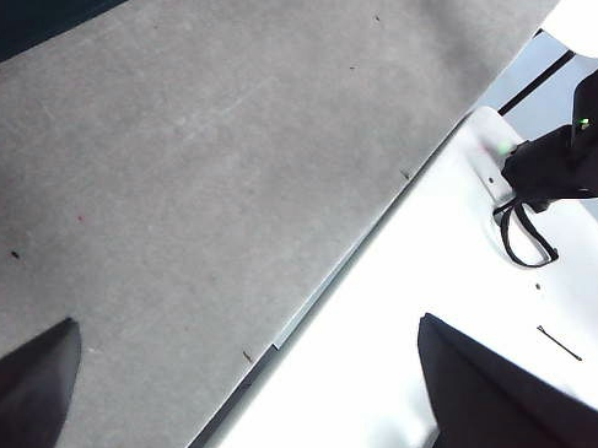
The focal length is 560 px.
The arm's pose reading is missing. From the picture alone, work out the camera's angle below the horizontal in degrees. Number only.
55

